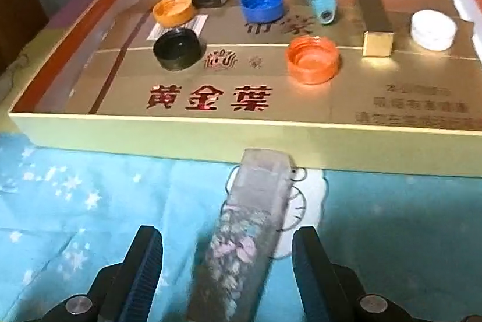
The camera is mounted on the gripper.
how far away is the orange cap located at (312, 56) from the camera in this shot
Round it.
About 20 cm
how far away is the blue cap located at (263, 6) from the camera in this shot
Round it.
About 24 cm
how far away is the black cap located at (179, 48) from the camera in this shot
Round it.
About 22 cm
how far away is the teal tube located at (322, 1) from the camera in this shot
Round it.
About 21 cm
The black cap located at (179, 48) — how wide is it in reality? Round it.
About 3 cm
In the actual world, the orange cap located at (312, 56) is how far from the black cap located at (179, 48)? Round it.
About 8 cm
